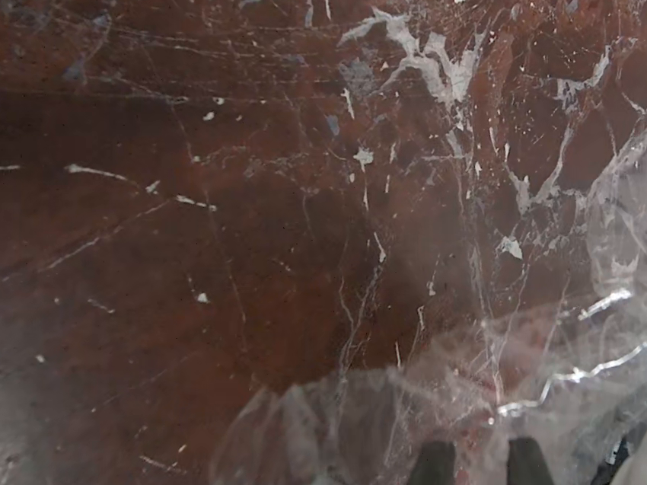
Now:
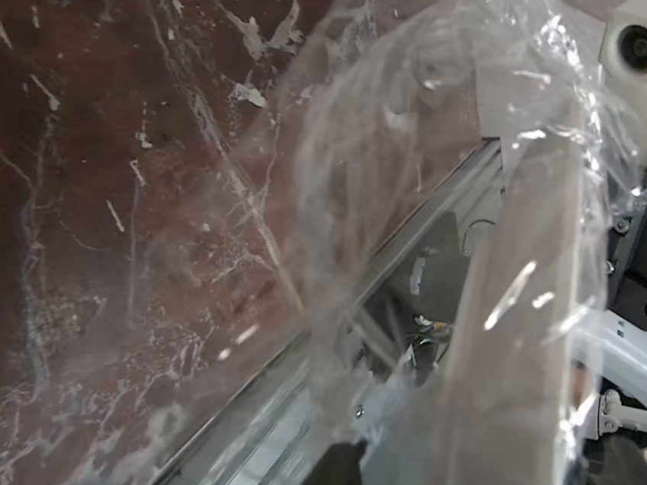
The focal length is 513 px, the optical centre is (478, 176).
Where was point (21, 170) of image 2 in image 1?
[350, 313]
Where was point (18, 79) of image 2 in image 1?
[366, 236]
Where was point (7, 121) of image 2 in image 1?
[351, 271]
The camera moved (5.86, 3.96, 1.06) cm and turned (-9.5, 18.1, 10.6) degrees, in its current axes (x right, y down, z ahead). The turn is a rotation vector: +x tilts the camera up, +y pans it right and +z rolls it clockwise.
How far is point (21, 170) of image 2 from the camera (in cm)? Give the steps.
Match in image 1: (350, 313)
Lens distortion: small, but non-square pixels can throw off triangulation
Estimated depth ≈ 19.8 cm
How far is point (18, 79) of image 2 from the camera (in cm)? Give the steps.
Match in image 1: (366, 236)
Lens distortion: small
Corrected for the turn = (366, 236) rotated by (9.5, -18.1, -10.6) degrees = (187, 191)
Shift in x = 187 − 18 = 169 px
Pixels from centre = 187 − 478 = -291 px
Depth = (focal length × move right − pixels from centre × move ahead) / shift = (513 × 5.86 − (-291) × 1.06) / 169 = (3006.18 − (-308.46)) / 169 = 3314.64 / 169 = 19.6 cm
